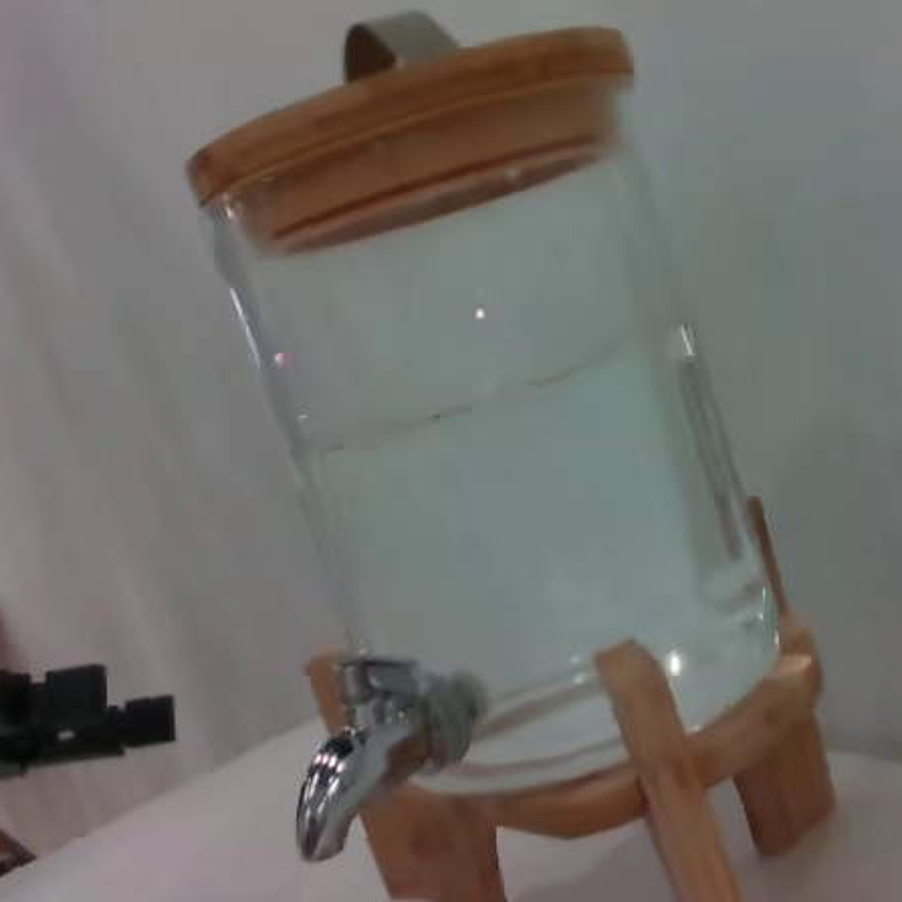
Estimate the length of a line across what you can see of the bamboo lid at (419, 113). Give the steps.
True size ~ 14.7 cm
Endpoints: (191, 177), (628, 56)
Size in the image = sqrt((628 - 191)**2 + (177 - 56)**2) = 453 px
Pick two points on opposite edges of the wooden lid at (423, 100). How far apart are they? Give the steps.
True size ~ 14.7 cm
Endpoints: (187, 166), (625, 44)
Size in the image = sqrt((625 - 187)**2 + (166 - 44)**2) = 455 px
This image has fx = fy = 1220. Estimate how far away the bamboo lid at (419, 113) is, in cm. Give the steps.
Distance from the camera = focal length * true size / size in the image = 1220 * 14.7 / 453 = 39.6 cm
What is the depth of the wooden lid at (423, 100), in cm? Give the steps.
Distance from the camera = focal length * true size / size in the image = 1220 * 14.7 / 455 = 39.4 cm
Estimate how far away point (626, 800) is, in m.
0.387
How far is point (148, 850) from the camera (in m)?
0.790
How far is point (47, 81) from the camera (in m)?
1.067
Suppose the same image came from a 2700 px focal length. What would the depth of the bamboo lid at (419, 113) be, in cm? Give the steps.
Distance from the camera = focal length * true size / size in the image = 2700 * 14.7 / 453 = 87.6 cm
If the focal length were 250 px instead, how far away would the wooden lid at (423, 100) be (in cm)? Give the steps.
Distance from the camera = focal length * true size / size in the image = 250 * 14.7 / 455 = 8.1 cm
